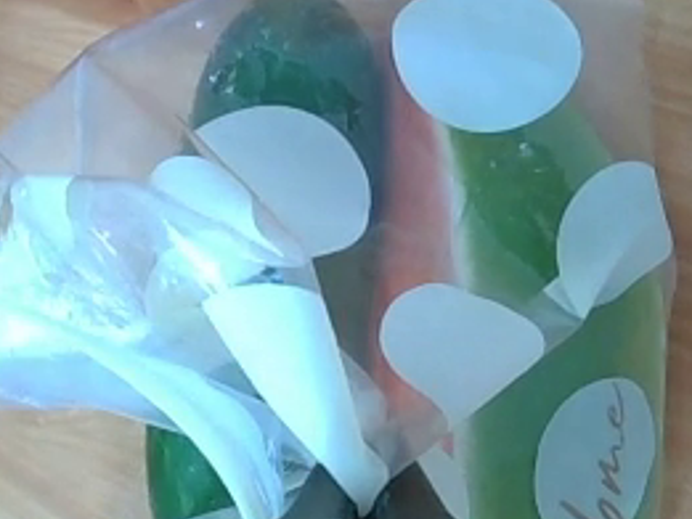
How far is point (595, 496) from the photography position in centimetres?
15.3

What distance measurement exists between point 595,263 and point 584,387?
0.018 m

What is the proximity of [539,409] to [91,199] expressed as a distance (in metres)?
0.069

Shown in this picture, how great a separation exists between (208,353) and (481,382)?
36 mm

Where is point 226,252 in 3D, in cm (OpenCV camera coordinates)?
(-1.5, -0.1, 12.8)

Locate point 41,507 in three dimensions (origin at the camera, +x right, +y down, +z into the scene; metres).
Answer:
(-0.087, 0.071, 0.293)

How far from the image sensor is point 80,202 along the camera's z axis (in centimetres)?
13.9

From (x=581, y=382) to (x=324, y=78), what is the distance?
0.059m

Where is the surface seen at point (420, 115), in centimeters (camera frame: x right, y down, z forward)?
(1.1, -2.1, 15.1)

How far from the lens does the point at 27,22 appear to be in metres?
0.281

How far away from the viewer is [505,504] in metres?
0.145

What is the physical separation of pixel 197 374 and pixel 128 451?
5.97 inches

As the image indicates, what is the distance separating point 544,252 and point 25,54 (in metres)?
0.185

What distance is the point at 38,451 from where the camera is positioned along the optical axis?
292 mm

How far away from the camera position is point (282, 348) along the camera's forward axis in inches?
4.64

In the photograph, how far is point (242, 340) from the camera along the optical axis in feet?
0.396

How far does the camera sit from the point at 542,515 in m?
0.148

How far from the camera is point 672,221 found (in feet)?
0.626

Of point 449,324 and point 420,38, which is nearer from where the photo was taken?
point 449,324
